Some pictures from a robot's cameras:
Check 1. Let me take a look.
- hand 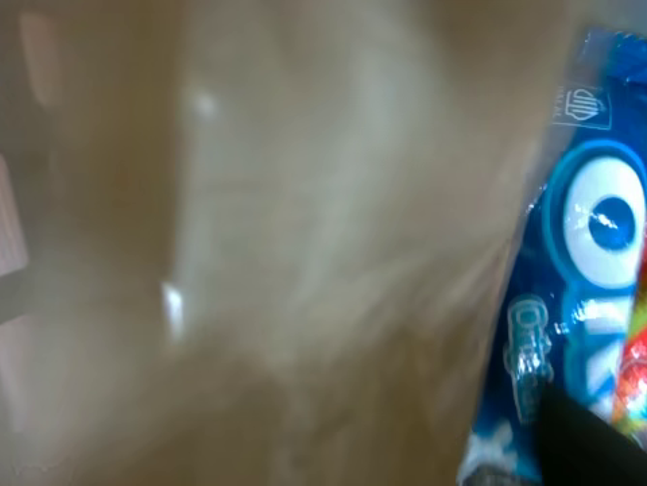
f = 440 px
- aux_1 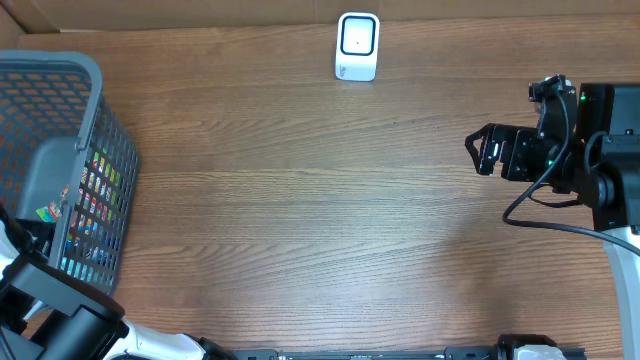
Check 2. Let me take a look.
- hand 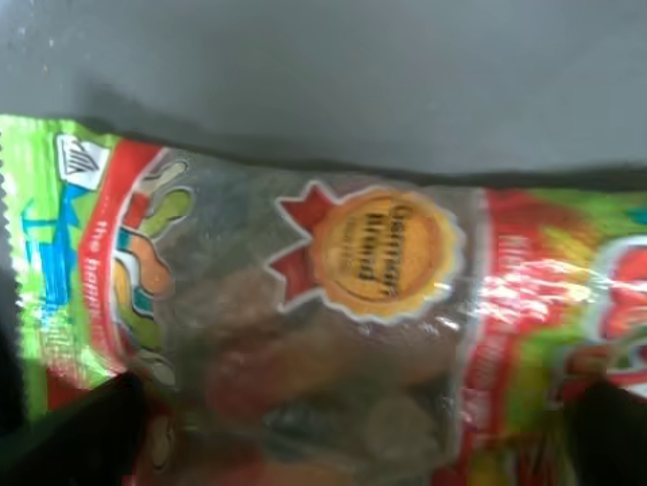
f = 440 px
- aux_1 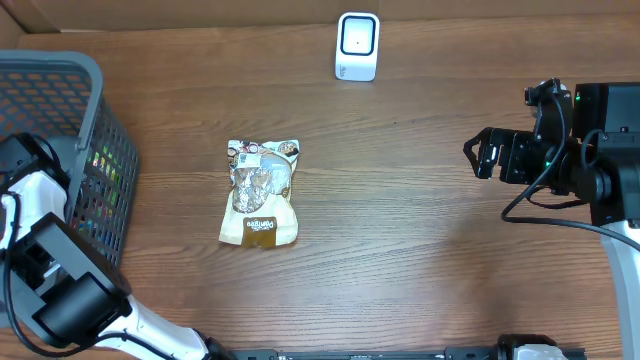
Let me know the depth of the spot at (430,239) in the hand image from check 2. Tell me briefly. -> Close to 0.076 m.
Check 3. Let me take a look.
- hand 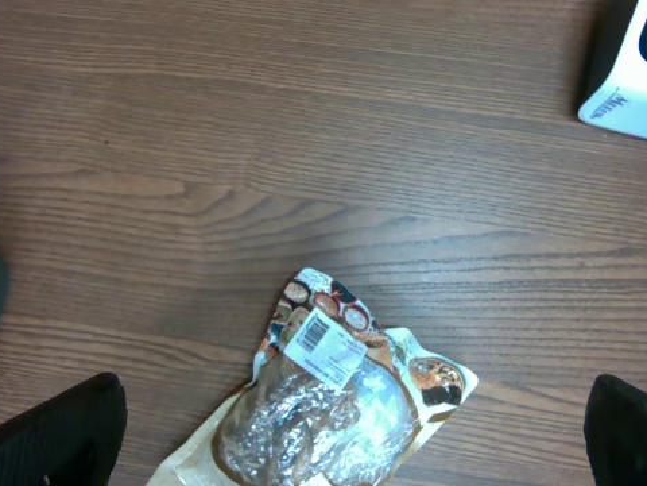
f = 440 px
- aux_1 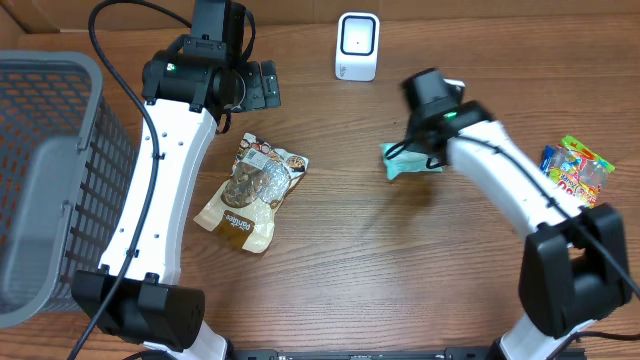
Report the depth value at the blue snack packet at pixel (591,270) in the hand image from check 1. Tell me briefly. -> Approximately 0.097 m.
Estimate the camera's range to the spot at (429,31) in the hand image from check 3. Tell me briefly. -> Approximately 0.363 m.
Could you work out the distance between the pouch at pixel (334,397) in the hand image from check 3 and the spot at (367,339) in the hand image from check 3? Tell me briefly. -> Approximately 0.046 m.
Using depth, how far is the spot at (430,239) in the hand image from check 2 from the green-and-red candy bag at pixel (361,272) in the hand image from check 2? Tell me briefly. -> ~0.013 m
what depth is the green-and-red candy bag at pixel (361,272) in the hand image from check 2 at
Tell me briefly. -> Roughly 0.078 m from the viewpoint.
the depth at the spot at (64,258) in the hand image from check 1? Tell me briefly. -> Its depth is about 0.112 m.
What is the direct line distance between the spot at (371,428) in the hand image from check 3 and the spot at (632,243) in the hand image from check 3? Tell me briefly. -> That's roughly 0.255 m.
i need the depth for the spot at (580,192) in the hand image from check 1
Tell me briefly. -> Close to 0.097 m.
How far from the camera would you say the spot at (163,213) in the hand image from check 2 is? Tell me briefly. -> Estimated at 0.090 m.
